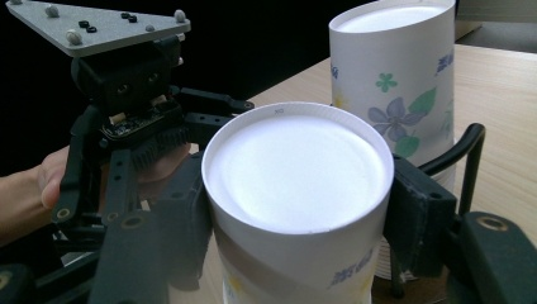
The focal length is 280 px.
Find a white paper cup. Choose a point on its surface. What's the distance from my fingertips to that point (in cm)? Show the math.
Where the fingertips would meet: pixel (289, 167), depth ≈ 11.2 cm
White paper cup: pixel (296, 167), depth ≈ 8.0 cm
Ahead = object depth - fingertip depth = 8.0 - 11.2 = -3.2 cm
Right of the fingertips ≈ 0.0 cm
Down from the fingertips ≈ -0.2 cm
Total distance = √(ahead² + right² + down²) = √((-3.2)² + 0.0² + (-0.2)²) = 3.2 cm
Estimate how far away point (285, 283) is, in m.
0.072
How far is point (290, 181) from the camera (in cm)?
7.7
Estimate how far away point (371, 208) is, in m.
0.068
